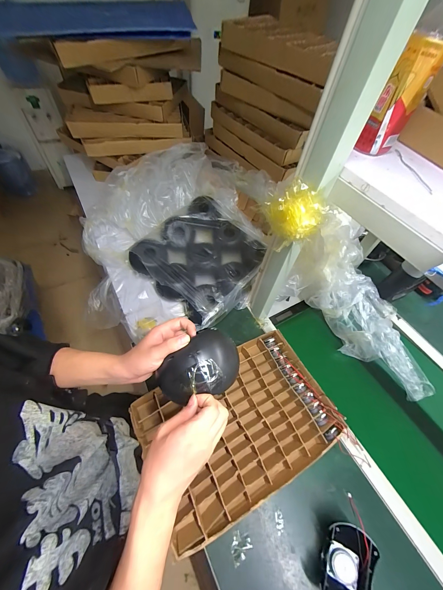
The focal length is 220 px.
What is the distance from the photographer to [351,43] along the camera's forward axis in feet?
0.86

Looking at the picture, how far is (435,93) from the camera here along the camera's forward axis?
14.86 inches

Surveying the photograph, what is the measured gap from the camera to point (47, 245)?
6.159 ft

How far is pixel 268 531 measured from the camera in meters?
0.49

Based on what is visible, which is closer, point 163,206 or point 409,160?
point 409,160

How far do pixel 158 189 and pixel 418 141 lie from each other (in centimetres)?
77.2

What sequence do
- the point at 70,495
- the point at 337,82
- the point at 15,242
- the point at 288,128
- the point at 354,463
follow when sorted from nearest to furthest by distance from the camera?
the point at 70,495
the point at 337,82
the point at 354,463
the point at 288,128
the point at 15,242

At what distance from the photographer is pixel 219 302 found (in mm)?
686

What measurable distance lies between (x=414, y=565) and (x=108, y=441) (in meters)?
0.69

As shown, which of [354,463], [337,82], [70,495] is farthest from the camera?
[354,463]

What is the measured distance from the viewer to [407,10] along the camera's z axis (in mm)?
223

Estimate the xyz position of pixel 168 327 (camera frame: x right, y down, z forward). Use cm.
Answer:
(-8.3, 5.1, 35.3)

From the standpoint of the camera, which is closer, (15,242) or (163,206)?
(163,206)

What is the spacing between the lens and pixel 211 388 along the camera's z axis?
1.000 feet

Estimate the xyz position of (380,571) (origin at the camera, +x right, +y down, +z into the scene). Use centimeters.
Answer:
(33.2, 57.6, 46.7)

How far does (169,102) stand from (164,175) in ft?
1.21

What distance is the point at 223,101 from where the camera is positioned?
2.995 ft

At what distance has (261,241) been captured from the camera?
813 millimetres

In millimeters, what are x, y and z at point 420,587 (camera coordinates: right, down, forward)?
(410, 603, 461)

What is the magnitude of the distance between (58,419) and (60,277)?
1.87 metres

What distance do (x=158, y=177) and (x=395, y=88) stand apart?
77.0 cm

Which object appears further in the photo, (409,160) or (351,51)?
(409,160)

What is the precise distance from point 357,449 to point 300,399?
7.45 inches
